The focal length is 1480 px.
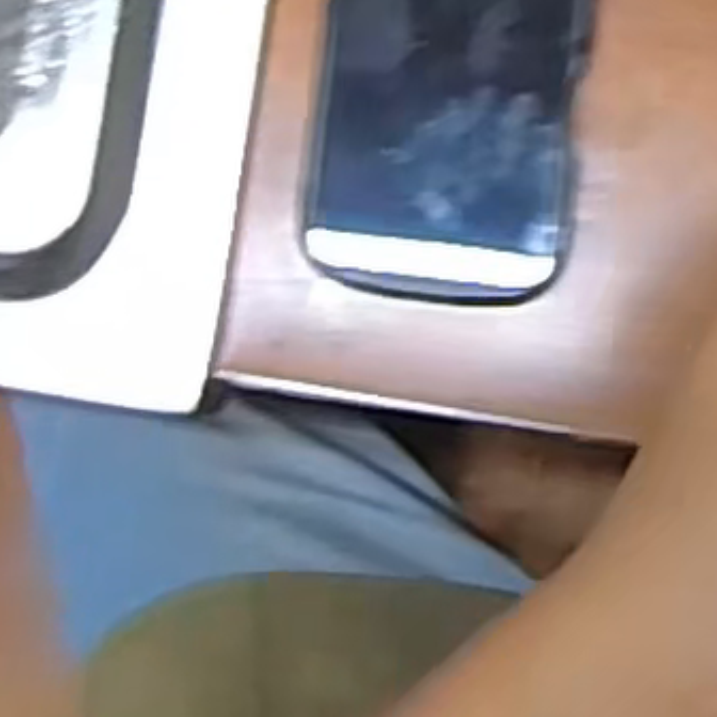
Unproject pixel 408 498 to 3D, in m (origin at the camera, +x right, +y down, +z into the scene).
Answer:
(0.022, 0.059, 0.637)

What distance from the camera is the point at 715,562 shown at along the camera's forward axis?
24.3 cm

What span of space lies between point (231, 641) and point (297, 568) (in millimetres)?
39

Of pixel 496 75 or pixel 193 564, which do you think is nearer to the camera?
pixel 496 75

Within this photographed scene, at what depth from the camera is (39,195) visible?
46.8cm

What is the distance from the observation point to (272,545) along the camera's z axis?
62.2cm

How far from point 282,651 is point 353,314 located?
0.684ft

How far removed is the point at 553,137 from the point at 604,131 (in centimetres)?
1.8

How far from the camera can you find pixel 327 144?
443mm

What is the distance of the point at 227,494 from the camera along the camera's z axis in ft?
2.089

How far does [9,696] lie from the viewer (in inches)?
52.55

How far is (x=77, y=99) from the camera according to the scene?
46.8 centimetres

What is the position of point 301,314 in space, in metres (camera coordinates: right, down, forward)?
(-0.017, -0.014, 0.453)

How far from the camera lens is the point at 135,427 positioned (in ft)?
2.155

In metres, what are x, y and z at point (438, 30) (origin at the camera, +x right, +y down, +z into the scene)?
(0.024, -0.099, 0.439)

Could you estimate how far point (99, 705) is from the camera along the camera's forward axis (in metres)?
0.649

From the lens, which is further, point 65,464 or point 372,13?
point 65,464

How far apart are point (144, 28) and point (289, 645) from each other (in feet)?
0.882

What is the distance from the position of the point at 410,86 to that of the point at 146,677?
299 millimetres
